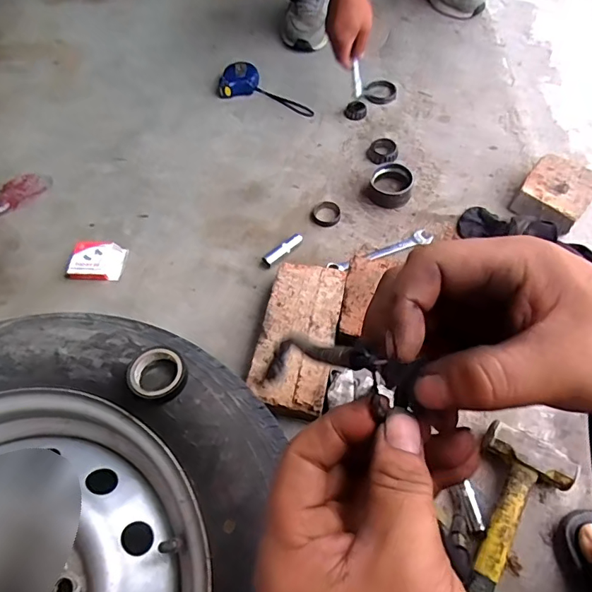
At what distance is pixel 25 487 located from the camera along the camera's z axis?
1.671 ft

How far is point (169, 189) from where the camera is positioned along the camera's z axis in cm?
89.7

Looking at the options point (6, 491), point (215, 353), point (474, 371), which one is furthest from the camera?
point (215, 353)

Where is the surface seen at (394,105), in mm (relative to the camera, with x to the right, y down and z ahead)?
(205, -396, 977)

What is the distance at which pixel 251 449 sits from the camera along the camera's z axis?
456mm

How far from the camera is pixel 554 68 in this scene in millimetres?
1045

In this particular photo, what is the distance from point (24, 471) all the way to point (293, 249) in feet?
1.612

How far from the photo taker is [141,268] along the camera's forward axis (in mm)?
807

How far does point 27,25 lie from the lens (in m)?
1.209

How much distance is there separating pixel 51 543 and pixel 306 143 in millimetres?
779

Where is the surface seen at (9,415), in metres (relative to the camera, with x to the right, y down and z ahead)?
(-0.312, 0.130, 0.512)

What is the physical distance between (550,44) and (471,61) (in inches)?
9.09

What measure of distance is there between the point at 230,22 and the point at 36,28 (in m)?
0.505

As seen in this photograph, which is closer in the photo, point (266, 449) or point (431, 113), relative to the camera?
point (266, 449)

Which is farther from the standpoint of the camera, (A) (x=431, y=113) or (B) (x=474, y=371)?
(A) (x=431, y=113)

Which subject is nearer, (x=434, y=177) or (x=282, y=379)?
(x=282, y=379)

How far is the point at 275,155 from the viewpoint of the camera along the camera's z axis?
910mm

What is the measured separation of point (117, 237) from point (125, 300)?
130mm

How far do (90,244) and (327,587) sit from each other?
2.565 ft

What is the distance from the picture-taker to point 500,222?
2.610 ft

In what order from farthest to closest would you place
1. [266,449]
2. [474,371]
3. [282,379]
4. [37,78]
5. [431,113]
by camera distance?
1. [37,78]
2. [431,113]
3. [282,379]
4. [266,449]
5. [474,371]

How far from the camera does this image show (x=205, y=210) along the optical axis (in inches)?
34.05

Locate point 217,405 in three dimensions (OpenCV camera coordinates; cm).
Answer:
(-8.0, 11.2, 47.9)
